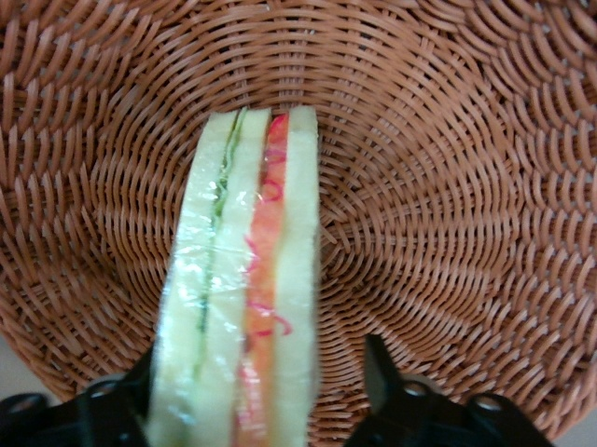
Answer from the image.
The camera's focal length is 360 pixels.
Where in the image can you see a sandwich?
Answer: (244,307)
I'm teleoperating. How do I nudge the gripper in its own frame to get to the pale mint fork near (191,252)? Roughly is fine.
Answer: Can't see any pale mint fork.
